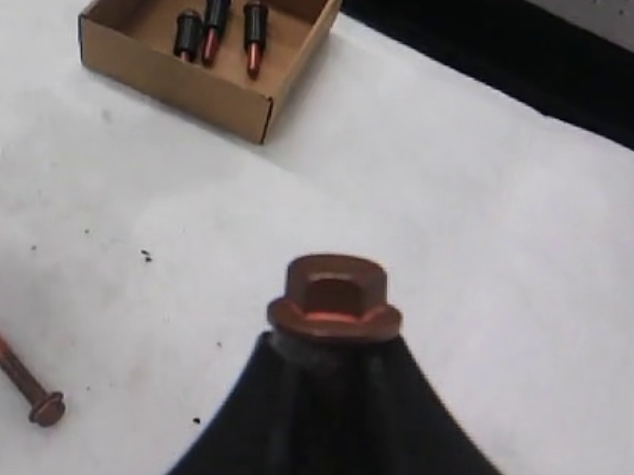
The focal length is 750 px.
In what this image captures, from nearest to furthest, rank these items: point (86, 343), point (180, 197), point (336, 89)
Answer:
point (86, 343) < point (180, 197) < point (336, 89)

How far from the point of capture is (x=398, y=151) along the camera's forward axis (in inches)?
22.43

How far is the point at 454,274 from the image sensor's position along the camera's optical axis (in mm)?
527

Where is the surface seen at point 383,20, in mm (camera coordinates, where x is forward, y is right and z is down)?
(659, 60, -197)

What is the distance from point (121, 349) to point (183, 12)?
0.26 meters

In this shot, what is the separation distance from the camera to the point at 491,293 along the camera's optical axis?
52.7 cm

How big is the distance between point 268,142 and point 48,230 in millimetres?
164

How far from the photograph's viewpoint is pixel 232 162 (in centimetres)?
53.0

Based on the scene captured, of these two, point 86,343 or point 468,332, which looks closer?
point 86,343

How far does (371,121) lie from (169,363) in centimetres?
24.3

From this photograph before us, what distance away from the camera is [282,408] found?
91 millimetres

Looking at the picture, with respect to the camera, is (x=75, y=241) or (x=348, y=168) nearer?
(x=75, y=241)

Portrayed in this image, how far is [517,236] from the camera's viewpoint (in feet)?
1.82

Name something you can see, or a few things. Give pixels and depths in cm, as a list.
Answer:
- brown cardboard box [177,78]: 51.7 cm
- copper hex-head bolt [336,293]: 10.5 cm

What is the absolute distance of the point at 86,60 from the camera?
0.54 meters

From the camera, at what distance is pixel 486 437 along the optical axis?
477mm

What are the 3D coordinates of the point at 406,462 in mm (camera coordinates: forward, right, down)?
(80, 9, 23)

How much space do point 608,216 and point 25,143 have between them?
434mm
